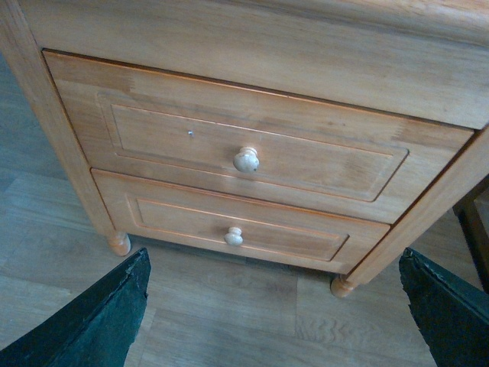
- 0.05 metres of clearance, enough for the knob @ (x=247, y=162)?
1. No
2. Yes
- 2.
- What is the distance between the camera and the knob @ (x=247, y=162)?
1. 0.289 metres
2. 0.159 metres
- 1.
